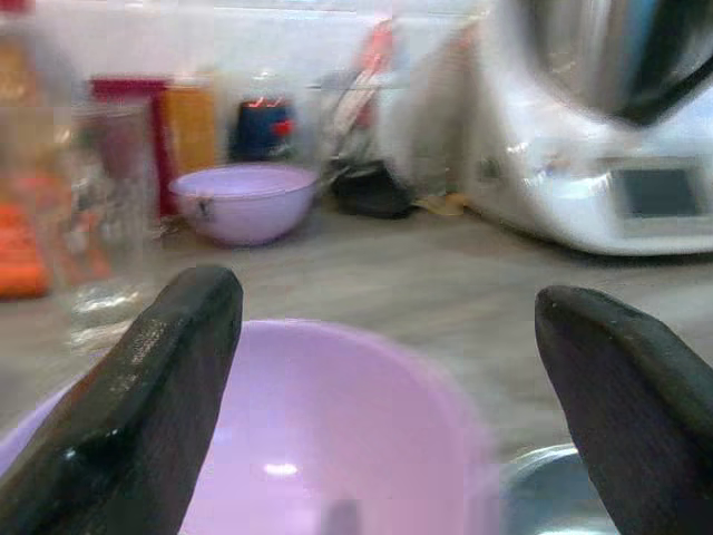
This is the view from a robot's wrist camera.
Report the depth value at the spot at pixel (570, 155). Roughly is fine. The camera depth at the spot at pixel (570, 155) is 43 cm.
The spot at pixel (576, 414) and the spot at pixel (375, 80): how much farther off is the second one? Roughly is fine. Depth-wise, the spot at pixel (375, 80) exceeds the spot at pixel (576, 414) by 47 cm.
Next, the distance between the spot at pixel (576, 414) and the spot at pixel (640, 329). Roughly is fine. In the real scene, the spot at pixel (576, 414) and the spot at pixel (640, 329) are separated by 2 cm, point to point.
